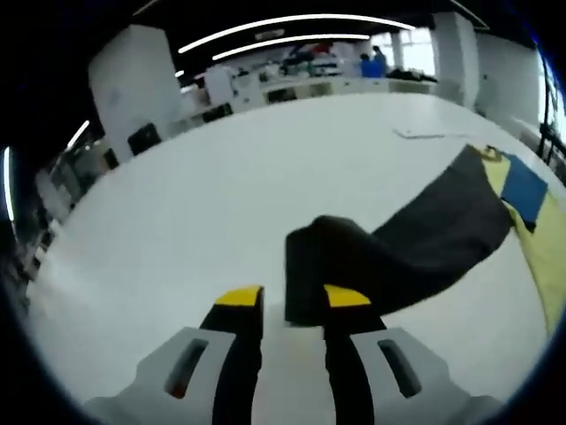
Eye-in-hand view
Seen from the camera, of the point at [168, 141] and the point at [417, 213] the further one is the point at [168, 141].
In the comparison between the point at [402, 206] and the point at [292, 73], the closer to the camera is the point at [402, 206].
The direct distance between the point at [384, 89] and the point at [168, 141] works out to 235.8cm.
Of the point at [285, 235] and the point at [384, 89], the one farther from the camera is the point at [384, 89].
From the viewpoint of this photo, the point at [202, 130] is 71.5cm away.
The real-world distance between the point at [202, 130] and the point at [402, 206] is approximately 81.4cm.
